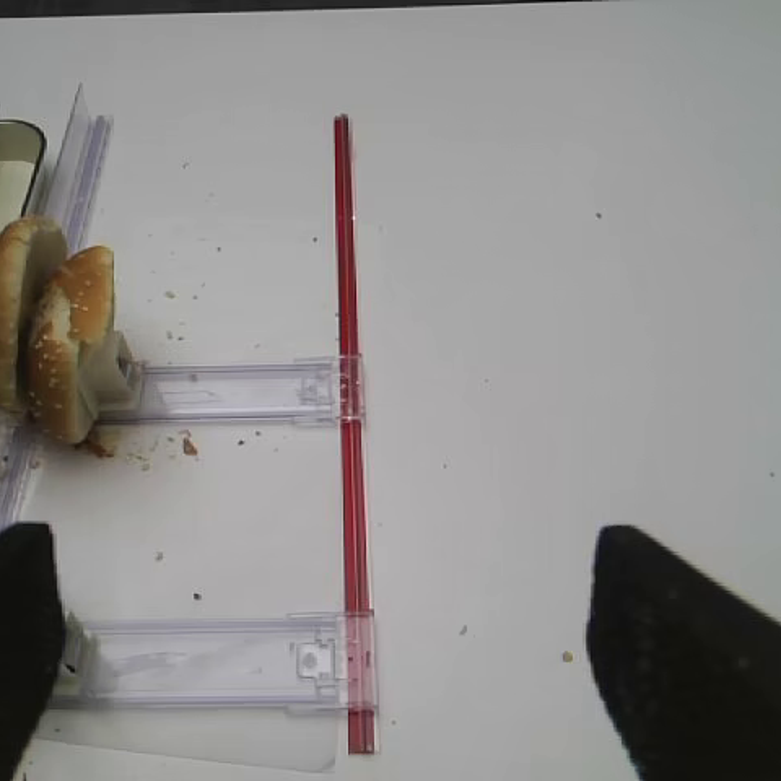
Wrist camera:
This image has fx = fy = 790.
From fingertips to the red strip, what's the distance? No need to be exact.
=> 24 cm.
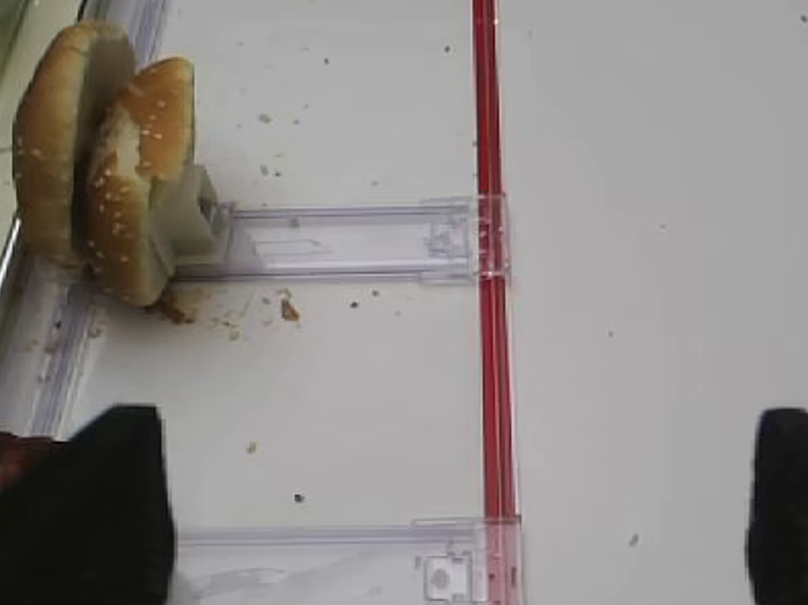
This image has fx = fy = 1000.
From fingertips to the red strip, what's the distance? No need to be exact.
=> 24 cm.
